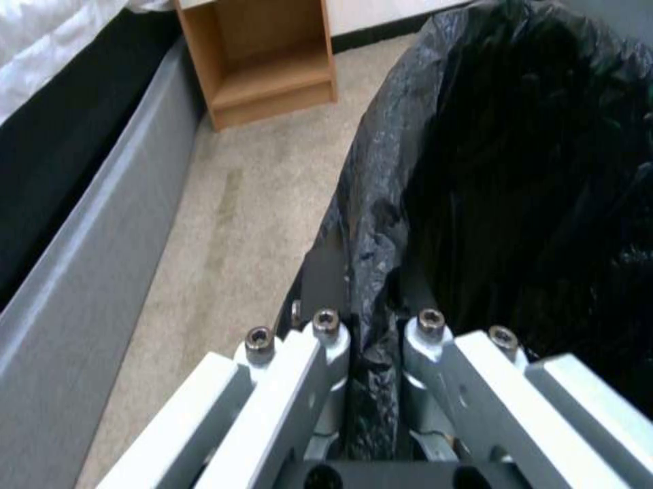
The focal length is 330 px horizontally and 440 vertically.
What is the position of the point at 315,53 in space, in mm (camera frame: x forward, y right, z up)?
(1111, -35, 481)

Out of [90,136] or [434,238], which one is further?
[90,136]

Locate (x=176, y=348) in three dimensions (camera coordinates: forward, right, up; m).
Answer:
(0.575, -0.259, -0.135)

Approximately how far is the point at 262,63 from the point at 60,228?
791 mm

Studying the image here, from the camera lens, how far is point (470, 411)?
2.90 inches

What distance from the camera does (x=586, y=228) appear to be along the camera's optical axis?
195 mm

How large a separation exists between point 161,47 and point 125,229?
52.5 cm

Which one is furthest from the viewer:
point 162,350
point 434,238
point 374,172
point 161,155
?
point 161,155

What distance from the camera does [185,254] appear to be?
720 millimetres

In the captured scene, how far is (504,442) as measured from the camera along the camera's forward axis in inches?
2.47

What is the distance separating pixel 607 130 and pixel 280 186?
0.691 m

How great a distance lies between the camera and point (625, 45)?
155mm

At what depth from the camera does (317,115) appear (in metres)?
0.995

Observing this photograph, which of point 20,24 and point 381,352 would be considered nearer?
point 381,352

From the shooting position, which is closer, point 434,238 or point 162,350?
point 434,238

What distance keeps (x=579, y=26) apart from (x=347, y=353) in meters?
0.162

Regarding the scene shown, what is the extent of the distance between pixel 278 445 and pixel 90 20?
750 millimetres

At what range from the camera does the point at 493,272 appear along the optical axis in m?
0.208

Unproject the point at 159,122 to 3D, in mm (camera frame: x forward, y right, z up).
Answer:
(793, -399, 220)

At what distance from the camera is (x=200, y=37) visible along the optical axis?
97.2cm

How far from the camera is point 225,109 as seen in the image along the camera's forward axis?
101.8cm

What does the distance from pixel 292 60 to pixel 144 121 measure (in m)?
0.534

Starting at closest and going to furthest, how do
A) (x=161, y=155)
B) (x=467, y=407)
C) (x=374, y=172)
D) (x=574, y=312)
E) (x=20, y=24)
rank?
(x=467, y=407), (x=374, y=172), (x=574, y=312), (x=20, y=24), (x=161, y=155)
